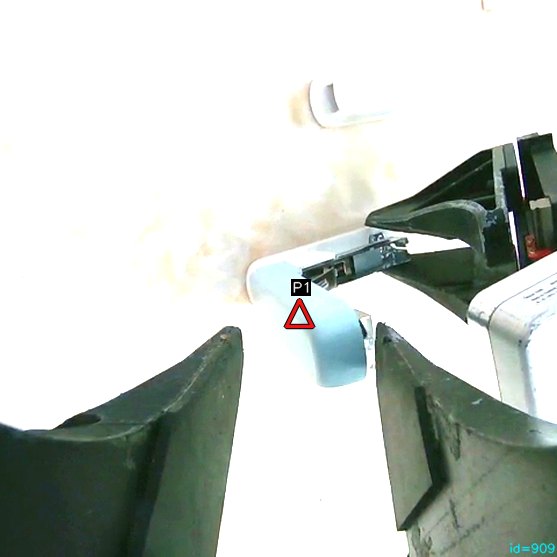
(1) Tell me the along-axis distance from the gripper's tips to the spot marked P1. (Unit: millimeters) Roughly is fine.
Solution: In the gripper's forward direction, the gap from the tips to the spot marked P1 measures 12 millimeters.
